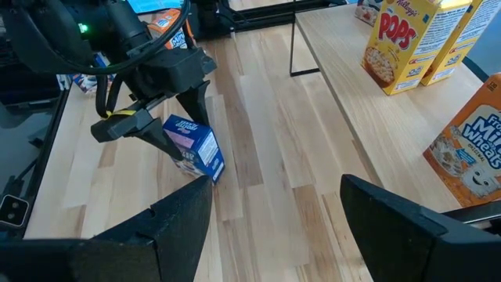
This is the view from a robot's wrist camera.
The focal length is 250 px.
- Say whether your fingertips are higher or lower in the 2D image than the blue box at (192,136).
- Lower
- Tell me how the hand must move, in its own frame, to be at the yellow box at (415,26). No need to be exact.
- 16 cm to the right, then 8 cm up, then 20 cm forward
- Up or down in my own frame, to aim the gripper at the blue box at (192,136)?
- Down
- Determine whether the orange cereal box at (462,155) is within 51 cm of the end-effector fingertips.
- Yes
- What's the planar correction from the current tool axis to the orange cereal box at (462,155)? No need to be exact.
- 18 cm to the right, then 4 cm down
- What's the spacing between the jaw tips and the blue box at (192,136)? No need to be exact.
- 26 cm
